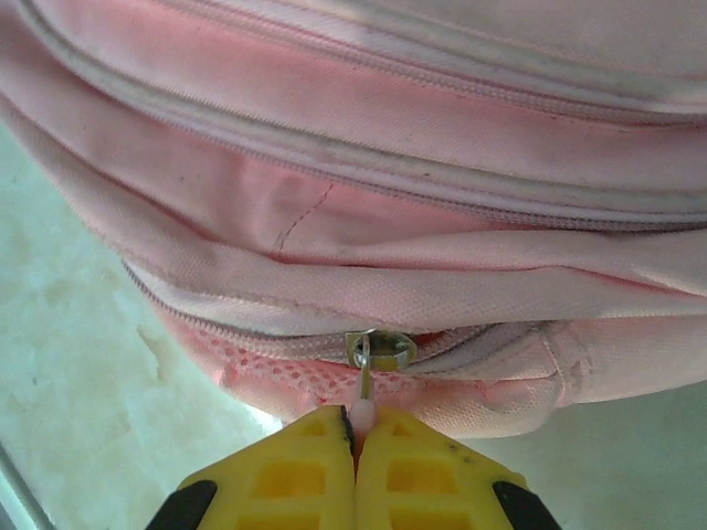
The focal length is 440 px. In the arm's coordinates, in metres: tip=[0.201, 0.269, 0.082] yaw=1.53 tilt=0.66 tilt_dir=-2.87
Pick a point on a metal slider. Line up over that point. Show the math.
Metal slider: at (381, 349)
Where the gripper would land: (399, 395)
Gap right in the picture ~ 0.004 m
Gap up in the picture ~ 0.018 m
Picture right, in the arm's axes = (cos(yaw), sin(yaw)) = (cos(1.53), sin(1.53)) = (0.041, 0.999)
Picture up, in the arm's axes = (-sin(yaw), cos(yaw)) = (-0.999, 0.041)
Move = gap right * picture right + gap up * picture up = 0.004 * (0.041, 0.999) + 0.018 * (-0.999, 0.041) = (-0.018, 0.005) m
New position = tip + move = (0.201, 0.269) + (-0.018, 0.005) = (0.183, 0.274) m
Length of the move = sqrt((-0.018)**2 + 0.005**2) = 0.019 m
Lined up already (within 0.02 m)? 0.019 < 0.02, so yes
